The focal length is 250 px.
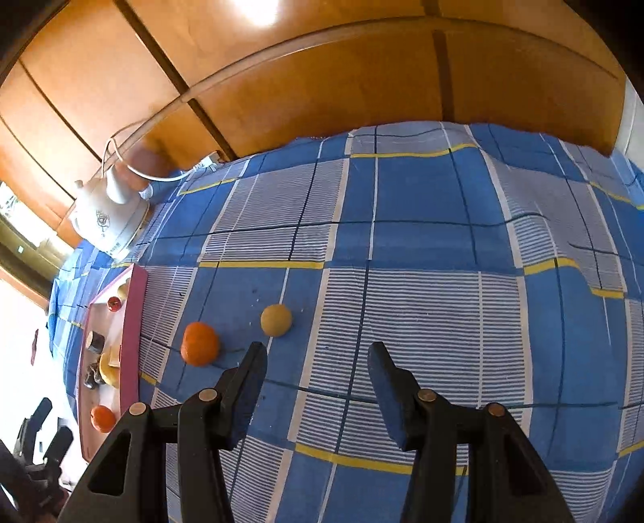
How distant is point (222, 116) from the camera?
0.33 metres

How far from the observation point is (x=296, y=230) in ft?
0.83

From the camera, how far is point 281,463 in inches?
5.89

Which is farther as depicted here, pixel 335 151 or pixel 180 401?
pixel 335 151

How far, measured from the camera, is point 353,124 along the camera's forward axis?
318mm

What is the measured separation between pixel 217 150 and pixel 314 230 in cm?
31.2

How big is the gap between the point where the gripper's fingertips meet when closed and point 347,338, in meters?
0.06

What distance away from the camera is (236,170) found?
0.36 metres

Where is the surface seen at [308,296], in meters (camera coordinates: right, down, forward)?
(-0.007, 0.013, 0.213)

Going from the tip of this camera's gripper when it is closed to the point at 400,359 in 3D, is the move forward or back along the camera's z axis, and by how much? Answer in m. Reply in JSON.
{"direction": "forward", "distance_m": 0.034}

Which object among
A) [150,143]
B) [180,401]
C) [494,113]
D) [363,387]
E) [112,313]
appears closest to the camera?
[363,387]

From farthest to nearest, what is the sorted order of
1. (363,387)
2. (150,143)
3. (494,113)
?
1. (150,143)
2. (494,113)
3. (363,387)

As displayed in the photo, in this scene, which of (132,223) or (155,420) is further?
(132,223)

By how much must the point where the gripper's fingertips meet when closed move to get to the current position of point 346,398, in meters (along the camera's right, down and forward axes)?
(0.020, 0.047, 0.033)

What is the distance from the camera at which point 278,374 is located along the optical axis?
0.19 meters

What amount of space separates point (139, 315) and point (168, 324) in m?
0.07

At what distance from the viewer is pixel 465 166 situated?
20.9 cm

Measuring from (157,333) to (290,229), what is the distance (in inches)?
8.14

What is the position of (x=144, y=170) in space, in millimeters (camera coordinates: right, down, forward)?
(-417, -269, 448)

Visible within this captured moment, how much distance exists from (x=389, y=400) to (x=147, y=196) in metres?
0.67

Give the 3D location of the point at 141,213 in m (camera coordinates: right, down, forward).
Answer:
(-0.357, -0.139, 0.397)

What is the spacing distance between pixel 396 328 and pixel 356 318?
0.03m

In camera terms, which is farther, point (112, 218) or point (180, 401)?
point (112, 218)

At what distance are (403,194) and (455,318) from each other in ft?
0.44

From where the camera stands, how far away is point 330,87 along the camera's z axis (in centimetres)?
26.8

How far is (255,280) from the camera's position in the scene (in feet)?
0.79

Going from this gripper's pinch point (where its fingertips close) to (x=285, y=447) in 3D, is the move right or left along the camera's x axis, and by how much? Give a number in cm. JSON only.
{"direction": "left", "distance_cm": 2.5}
